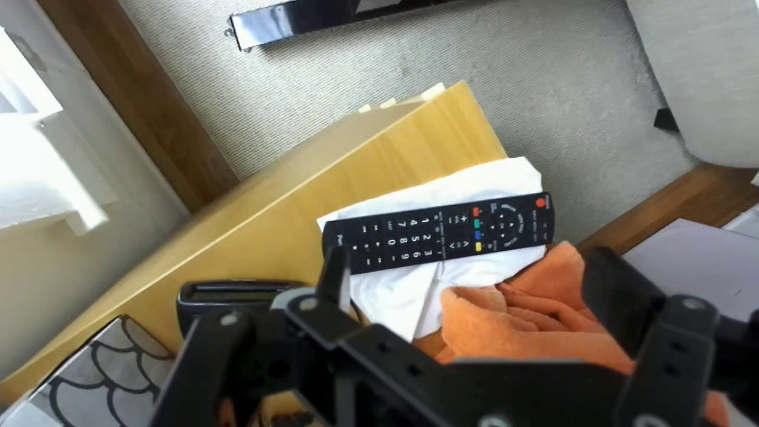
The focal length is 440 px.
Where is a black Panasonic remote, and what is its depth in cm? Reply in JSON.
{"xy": [430, 235], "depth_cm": 37.7}
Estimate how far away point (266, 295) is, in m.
0.36
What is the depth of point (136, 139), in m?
1.06
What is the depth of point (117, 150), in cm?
93.9
